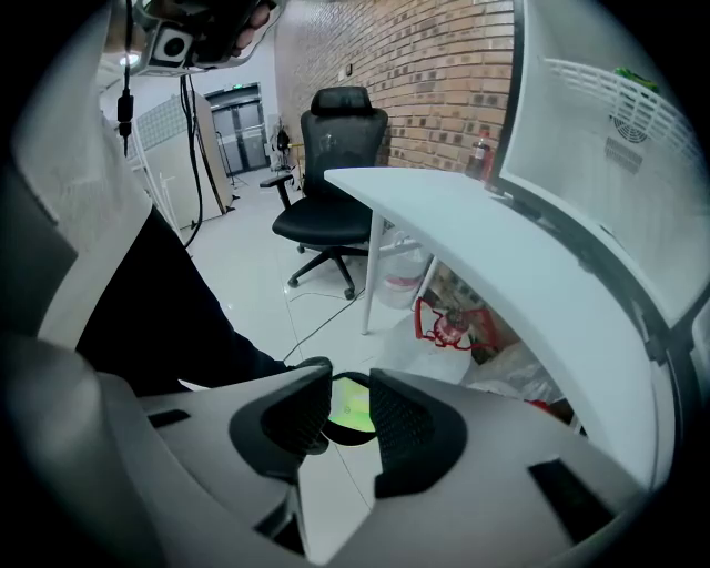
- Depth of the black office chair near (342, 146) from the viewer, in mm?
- Around 822 millimetres.
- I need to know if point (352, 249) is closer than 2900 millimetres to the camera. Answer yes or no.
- Yes.
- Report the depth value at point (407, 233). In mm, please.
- Around 150 millimetres.
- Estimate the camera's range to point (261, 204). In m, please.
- Around 2.132 metres.
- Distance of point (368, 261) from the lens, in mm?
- Around 510 millimetres.
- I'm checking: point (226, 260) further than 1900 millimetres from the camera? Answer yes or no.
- No.
